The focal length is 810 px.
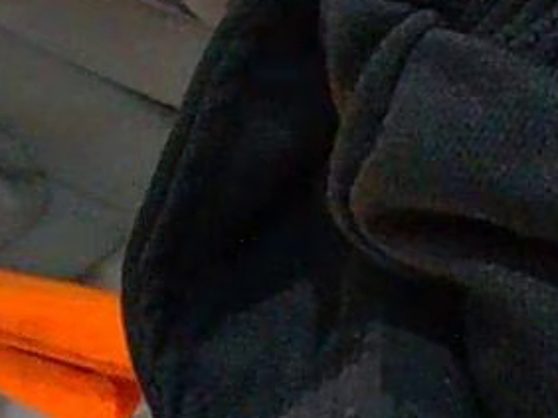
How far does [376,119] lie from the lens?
0.233 feet

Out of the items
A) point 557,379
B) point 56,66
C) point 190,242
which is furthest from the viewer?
point 56,66

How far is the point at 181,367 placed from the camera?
112 millimetres

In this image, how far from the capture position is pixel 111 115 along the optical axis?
1.037m

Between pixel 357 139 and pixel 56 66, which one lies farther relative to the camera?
pixel 56 66

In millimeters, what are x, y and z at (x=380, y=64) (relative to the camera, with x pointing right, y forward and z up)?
(9, 71, 13)

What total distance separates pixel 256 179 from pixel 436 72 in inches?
1.74

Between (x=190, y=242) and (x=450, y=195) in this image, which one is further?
(x=190, y=242)

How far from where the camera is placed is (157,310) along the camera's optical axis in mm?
111

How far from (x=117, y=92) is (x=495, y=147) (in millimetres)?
980

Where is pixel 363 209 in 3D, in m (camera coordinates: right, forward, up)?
(0.008, 0.072, 0.000)

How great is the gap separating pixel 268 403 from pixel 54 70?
91.3 centimetres

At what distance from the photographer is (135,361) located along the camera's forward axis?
0.116m

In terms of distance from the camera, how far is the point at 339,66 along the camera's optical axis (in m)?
0.081

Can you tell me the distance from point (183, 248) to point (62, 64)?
902 millimetres

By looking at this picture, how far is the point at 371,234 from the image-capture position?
0.073 meters

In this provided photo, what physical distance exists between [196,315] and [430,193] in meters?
0.054

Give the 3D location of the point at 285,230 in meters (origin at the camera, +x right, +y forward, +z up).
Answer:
(0.001, 0.112, -0.003)

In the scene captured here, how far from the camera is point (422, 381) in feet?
0.213

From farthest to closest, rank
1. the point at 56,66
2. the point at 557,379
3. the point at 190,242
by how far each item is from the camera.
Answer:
the point at 56,66 > the point at 190,242 > the point at 557,379

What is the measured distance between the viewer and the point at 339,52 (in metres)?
0.080
